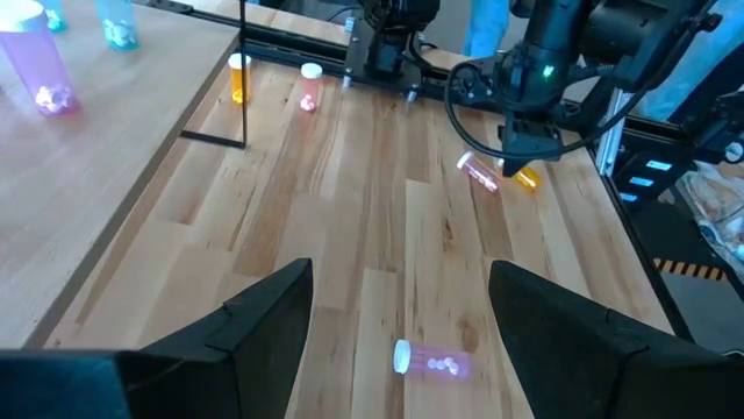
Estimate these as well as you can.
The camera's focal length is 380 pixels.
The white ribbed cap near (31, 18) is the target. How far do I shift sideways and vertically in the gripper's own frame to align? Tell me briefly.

Move 19.2 cm to the left and 8.5 cm up.

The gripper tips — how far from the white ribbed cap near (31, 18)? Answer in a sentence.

Distance from the claw tips to the white ribbed cap near (31, 18) is estimated at 24.4 cm.

